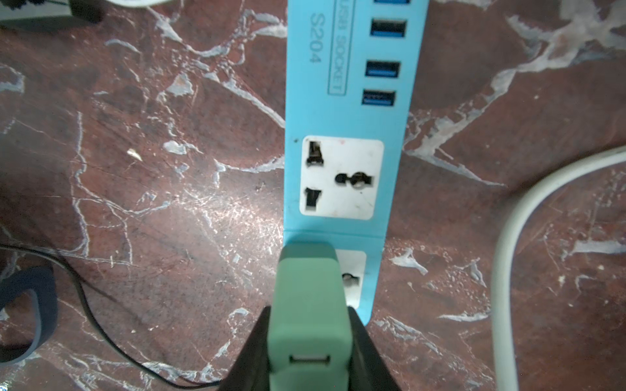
When the spot at pixel (81, 359) and the spot at pixel (536, 353) are compared by distance to the camera, the closer is the spot at pixel (536, 353).
The range from the camera to the spot at pixel (282, 96) is 11.6 cm.
Judging by eye, the spot at pixel (325, 183) is 9.8 cm from the camera.
Measured point to point, the spot at pixel (290, 248) and the spot at pixel (420, 219) are 8.3 cm apart.
The estimated distance from the spot at pixel (282, 96) to the spot at pixel (81, 359) is 26.5 cm.
In camera coordinates, the spot at pixel (290, 248) has a depth of 10.1 cm.
The spot at pixel (529, 95) appears at a camera distance of 11.0 cm.
Relative to the camera, the spot at pixel (420, 219) sits at a depth of 13.4 cm.
